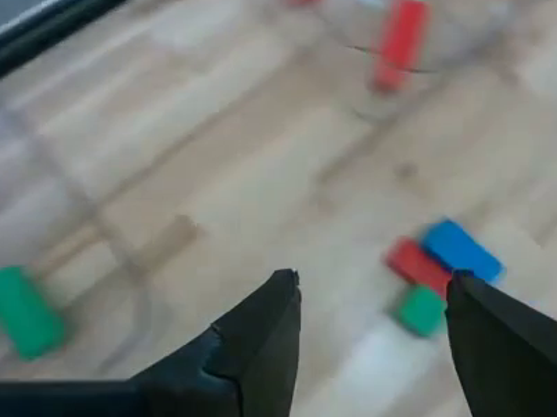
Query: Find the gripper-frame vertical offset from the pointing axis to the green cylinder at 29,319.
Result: down by 11.3cm
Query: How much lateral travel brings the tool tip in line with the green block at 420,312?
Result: right by 5.4cm
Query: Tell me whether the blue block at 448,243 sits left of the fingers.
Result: no
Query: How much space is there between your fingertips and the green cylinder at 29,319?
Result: around 28.6cm
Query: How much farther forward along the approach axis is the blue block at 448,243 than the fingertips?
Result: around 22.3cm
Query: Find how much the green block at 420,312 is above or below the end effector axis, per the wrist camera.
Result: down by 12.9cm
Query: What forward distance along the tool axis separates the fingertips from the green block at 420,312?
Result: around 19.1cm
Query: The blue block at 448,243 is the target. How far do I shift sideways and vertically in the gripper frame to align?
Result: right by 7.8cm and down by 8.7cm
